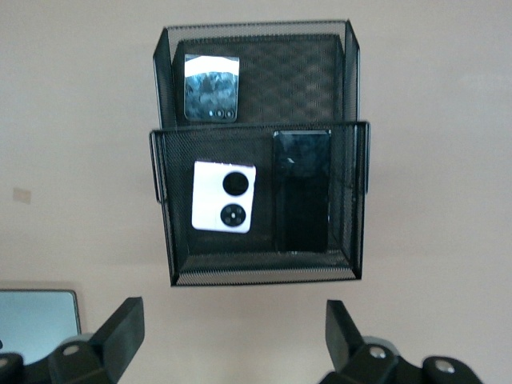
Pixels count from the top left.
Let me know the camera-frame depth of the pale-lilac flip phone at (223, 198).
38.2cm

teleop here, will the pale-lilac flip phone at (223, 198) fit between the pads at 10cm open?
yes

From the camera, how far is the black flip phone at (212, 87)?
41.4cm

